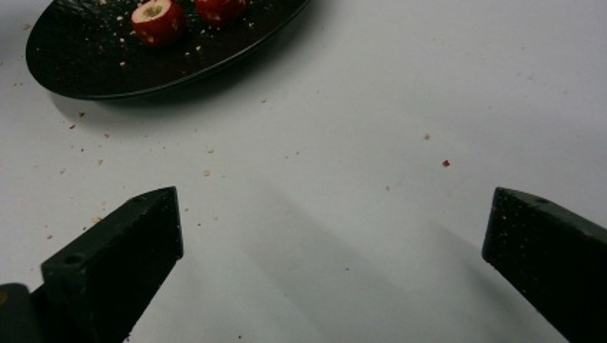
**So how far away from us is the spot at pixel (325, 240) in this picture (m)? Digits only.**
0.120

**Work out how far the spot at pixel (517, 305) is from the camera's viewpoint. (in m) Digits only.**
0.097

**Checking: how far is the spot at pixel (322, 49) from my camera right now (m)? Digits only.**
0.182

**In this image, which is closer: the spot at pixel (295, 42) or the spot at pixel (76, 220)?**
spot at pixel (76, 220)

